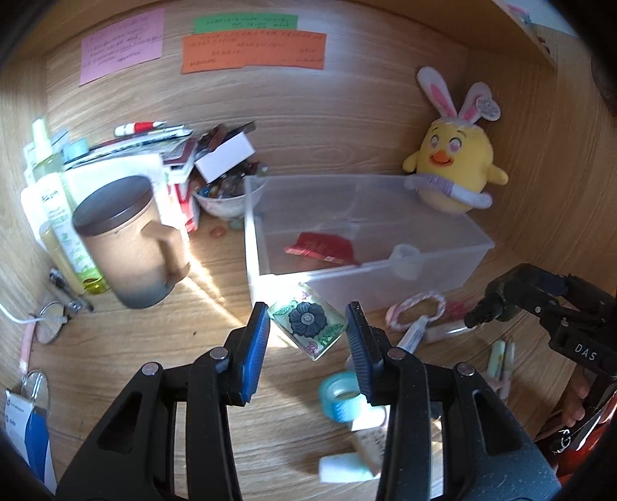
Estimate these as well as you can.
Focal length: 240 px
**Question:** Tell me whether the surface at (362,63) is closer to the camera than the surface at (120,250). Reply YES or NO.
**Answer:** NO.

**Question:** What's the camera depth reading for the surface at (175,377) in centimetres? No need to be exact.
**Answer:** 7

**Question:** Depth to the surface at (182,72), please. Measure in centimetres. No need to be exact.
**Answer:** 23

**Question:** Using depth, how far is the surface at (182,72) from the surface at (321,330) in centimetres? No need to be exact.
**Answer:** 36

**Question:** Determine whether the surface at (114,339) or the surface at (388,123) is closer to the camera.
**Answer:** surface at (114,339)

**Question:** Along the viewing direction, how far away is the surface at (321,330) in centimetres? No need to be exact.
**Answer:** 11

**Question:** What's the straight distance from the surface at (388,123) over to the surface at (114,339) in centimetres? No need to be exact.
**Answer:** 52

